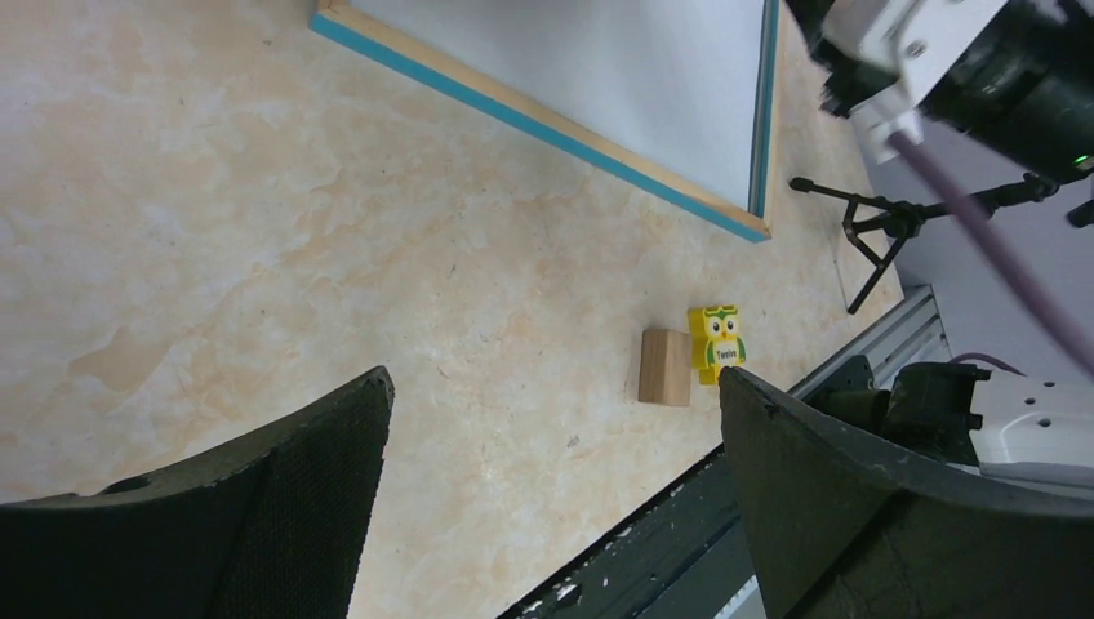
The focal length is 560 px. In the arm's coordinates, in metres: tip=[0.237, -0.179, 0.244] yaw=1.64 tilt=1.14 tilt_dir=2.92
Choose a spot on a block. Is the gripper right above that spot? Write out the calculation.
Block: pixel (666, 344)
Going straight down, the gripper lands at: (357, 400)
Offset right in the picture ~ 0.235 m
Offset up in the picture ~ 0.047 m
Picture right, in the arm's axes = (cos(yaw), sin(yaw)) = (cos(1.64), sin(1.64)) = (-0.069, 0.998)
Picture up, in the arm's axes = (-sin(yaw), cos(yaw)) = (-0.998, -0.069)
Move = offset right * picture right + offset up * picture up = 0.235 * (-0.069, 0.998) + 0.047 * (-0.998, -0.069) = (-0.063, 0.231) m
Target = tip + move = (0.237, -0.179) + (-0.063, 0.231) = (0.174, 0.052) m
Distance to move = sqrt((-0.063)**2 + 0.231**2) = 0.239 m
Lined up (within 0.02 m)? 0.239 >= 0.02, so no
